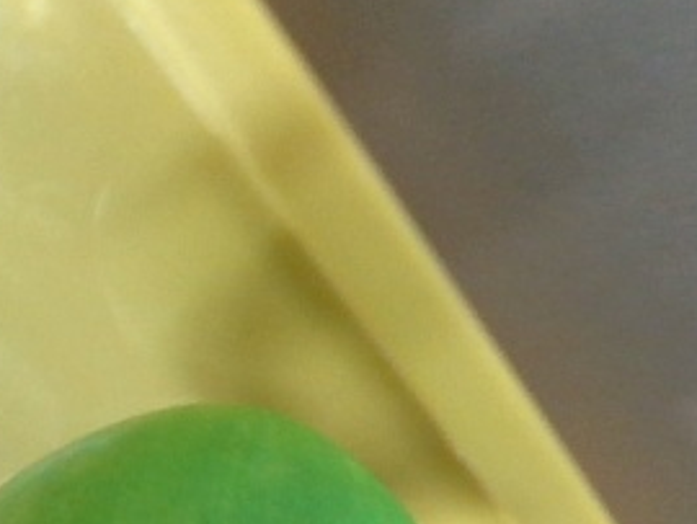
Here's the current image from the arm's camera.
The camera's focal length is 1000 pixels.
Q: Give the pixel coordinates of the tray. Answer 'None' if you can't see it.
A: (509, 450)
